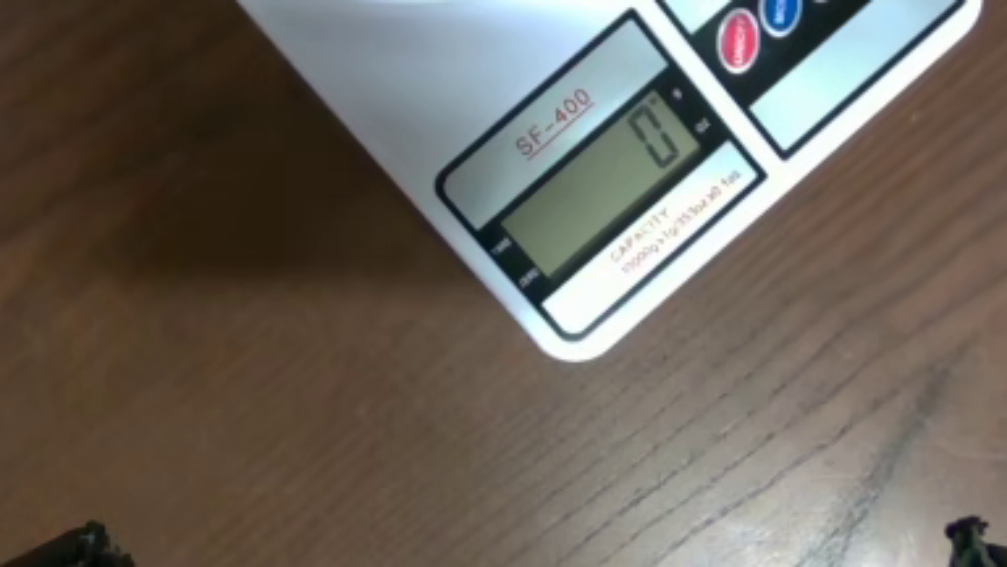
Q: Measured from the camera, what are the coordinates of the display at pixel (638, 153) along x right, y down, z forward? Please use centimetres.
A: [2.4, -3.4, 21.7]
